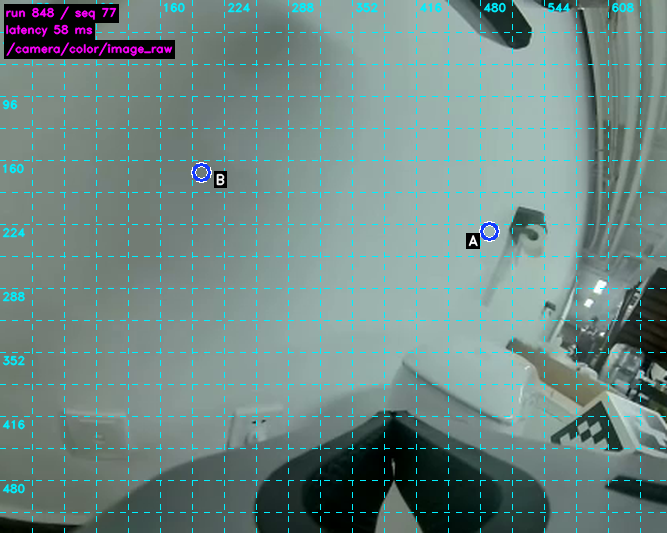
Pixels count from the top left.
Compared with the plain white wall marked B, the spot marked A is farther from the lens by 36 cm.
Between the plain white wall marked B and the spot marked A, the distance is 70 cm.
